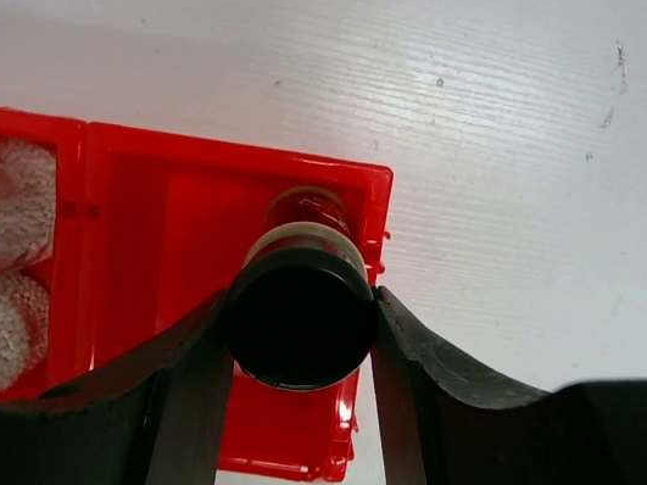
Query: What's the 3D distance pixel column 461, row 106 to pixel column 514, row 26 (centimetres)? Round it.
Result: approx. 5 centimetres
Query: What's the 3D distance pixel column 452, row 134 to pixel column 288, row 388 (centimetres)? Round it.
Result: approx. 19 centimetres
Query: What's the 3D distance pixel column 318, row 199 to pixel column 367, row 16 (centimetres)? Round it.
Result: approx. 12 centimetres
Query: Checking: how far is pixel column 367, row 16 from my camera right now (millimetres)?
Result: approx. 252 millimetres
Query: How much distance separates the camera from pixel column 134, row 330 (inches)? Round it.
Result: approx. 9 inches
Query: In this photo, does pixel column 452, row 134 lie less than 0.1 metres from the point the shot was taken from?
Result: no
